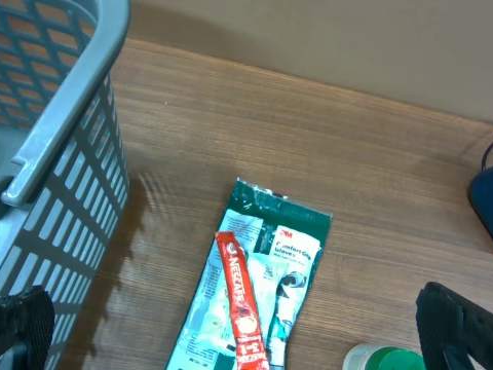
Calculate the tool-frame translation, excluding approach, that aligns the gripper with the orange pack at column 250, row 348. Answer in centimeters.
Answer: right by 0.7, then down by 23.3
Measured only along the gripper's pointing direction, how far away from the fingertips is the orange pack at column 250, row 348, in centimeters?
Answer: 16.5
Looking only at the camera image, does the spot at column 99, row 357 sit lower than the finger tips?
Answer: yes
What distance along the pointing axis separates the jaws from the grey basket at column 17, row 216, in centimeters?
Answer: 7.1
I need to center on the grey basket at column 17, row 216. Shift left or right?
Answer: left
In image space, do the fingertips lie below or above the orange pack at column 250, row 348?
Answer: above
